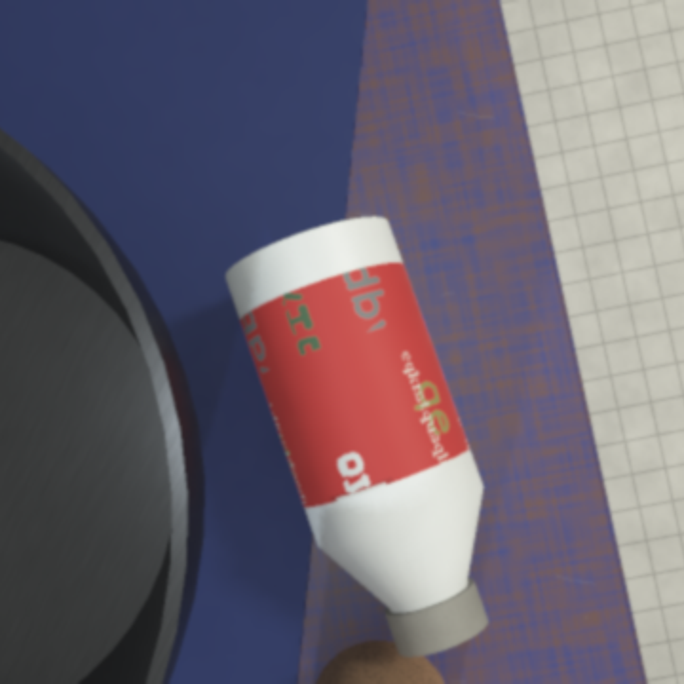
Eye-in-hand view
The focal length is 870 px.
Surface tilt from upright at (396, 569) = 57°
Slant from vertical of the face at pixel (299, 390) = 59°
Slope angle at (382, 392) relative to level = 19°
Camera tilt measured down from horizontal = 84°
